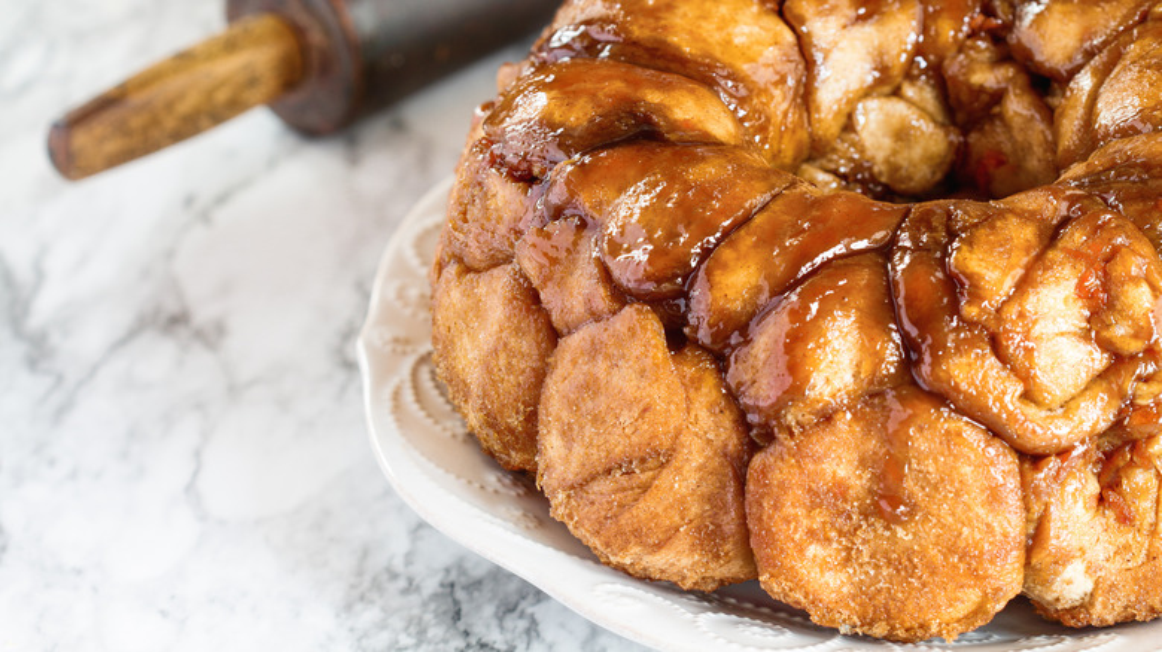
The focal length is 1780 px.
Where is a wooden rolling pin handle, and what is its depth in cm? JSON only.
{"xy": [179, 97], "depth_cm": 52.6}
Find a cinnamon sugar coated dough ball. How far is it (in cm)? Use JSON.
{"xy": [890, 518], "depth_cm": 31.9}
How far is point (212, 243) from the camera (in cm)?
54.9
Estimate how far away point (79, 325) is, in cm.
51.2
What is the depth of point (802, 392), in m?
0.319
